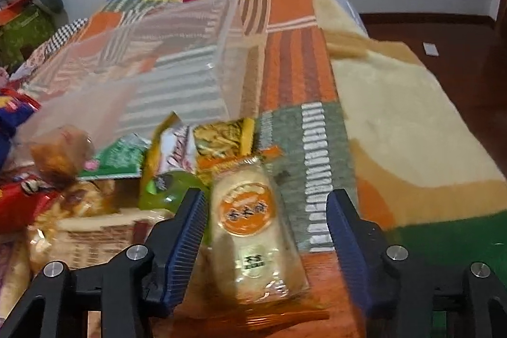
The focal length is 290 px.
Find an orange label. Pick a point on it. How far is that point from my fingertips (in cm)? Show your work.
Where the fingertips would meet: at (266, 207), depth ~ 12.9 cm
Orange label: at (248, 208), depth ~ 14.4 cm
Ahead = object depth - fingertip depth = 14.4 - 12.9 = 1.5 cm
Right of the fingertips ~ -0.9 cm
Down from the fingertips ~ 0.5 cm
Distance = sqrt(ahead**2 + right**2 + down**2) = sqrt(1.5**2 + (-0.9)**2 + 0.5**2) = 1.8 cm
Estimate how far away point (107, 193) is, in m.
0.174
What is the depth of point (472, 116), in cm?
102.3
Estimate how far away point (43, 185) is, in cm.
17.5
